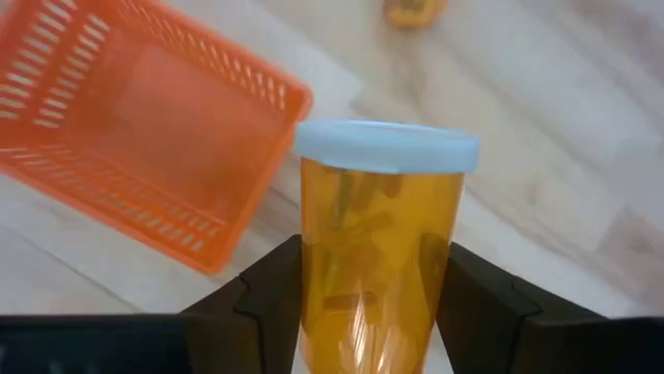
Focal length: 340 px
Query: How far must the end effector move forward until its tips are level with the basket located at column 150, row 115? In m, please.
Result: Roughly 0.132 m.
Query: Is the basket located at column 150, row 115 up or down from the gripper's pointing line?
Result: Move the gripper up.
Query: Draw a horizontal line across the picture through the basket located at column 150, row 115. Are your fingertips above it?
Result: No.
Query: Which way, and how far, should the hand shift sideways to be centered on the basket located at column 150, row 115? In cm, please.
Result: Best guess: 13.2 cm left.
